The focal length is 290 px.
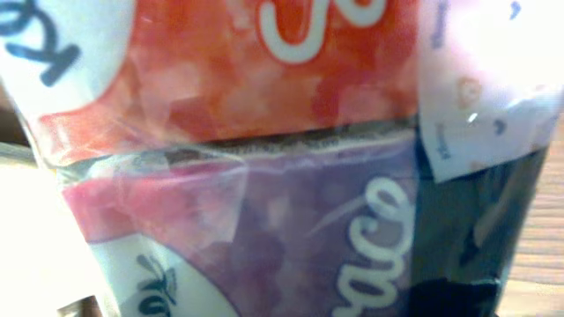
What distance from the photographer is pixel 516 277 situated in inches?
5.99

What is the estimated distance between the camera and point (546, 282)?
15.4cm

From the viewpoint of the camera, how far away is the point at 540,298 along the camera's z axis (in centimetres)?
15.6

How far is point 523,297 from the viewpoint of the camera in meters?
0.15

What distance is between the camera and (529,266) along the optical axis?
0.495 feet

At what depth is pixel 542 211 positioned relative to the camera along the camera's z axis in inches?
5.59
